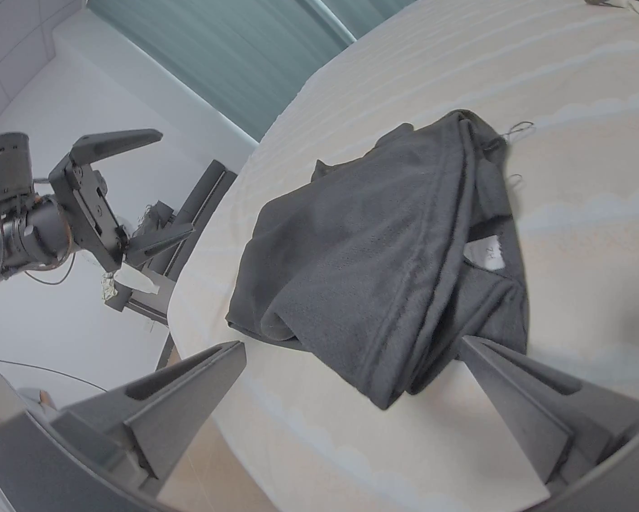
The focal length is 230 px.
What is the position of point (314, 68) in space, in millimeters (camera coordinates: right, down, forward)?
(-68, -1359, 1397)

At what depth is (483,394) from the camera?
85 mm

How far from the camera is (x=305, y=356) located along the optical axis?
180 millimetres

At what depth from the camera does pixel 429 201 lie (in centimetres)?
12.0

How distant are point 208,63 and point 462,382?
248.5cm

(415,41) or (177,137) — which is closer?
(415,41)

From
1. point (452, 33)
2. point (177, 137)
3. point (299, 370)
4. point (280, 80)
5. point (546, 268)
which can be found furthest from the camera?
point (177, 137)

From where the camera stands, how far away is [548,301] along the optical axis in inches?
3.13

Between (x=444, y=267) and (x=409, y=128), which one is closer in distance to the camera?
(x=444, y=267)

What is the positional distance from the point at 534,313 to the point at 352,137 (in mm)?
312

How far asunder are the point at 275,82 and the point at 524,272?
2.139 metres

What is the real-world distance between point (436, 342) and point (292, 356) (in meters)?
0.124

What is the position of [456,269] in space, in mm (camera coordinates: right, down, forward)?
(66, 8, 101)

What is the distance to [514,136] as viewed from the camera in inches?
4.76

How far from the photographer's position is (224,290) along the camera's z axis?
0.385 metres

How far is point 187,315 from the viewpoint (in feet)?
1.623

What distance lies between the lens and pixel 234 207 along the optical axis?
0.663 meters

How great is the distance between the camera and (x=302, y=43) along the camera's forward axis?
48.41 inches

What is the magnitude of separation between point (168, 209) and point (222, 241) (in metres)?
1.765

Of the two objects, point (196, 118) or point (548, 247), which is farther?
point (196, 118)

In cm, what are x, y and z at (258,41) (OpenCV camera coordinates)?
(-50.0, -154.6, 128.5)

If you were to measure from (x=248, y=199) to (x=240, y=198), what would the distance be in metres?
0.092

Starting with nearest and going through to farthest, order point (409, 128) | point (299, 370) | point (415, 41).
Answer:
point (299, 370) → point (409, 128) → point (415, 41)
